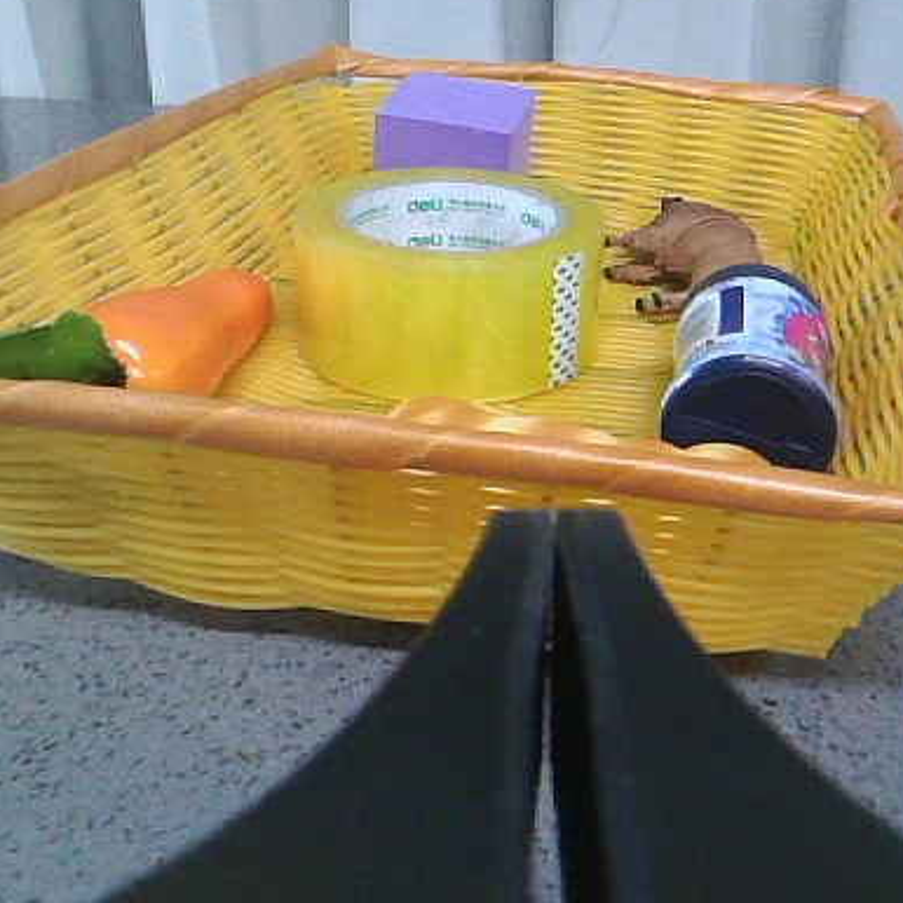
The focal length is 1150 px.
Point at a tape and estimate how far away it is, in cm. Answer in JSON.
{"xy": [444, 280], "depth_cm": 35.7}
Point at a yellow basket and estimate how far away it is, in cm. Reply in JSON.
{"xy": [282, 491], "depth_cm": 24.0}
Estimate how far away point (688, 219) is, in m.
0.470
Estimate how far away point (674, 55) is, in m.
0.723
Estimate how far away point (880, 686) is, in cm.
27.5
